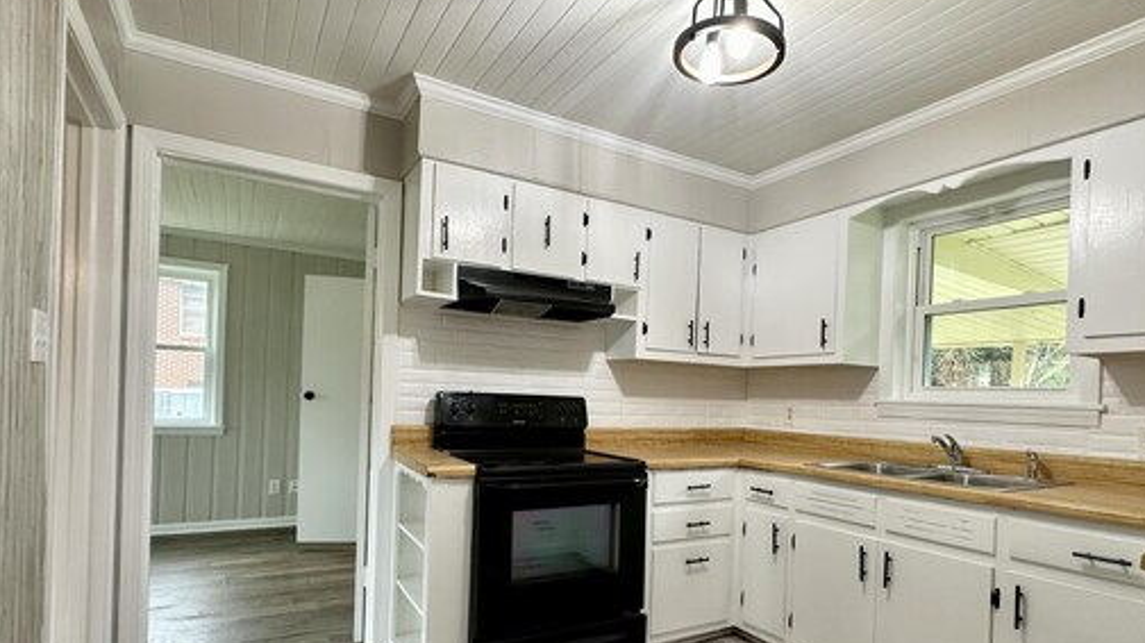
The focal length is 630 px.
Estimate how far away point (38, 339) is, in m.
1.435
